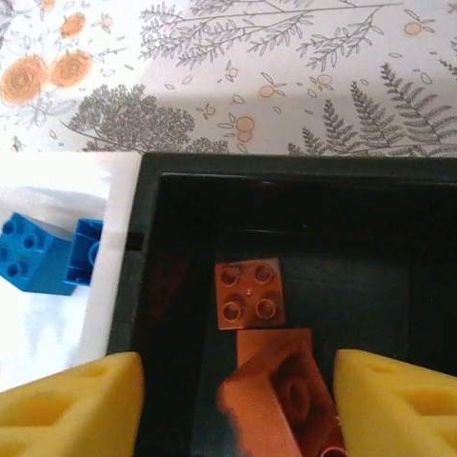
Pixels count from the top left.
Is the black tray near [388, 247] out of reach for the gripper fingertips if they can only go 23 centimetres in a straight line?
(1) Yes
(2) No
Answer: 2
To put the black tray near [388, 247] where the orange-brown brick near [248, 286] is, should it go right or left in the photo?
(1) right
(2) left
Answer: 2
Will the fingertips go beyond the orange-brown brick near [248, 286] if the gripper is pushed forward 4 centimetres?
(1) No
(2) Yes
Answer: 1
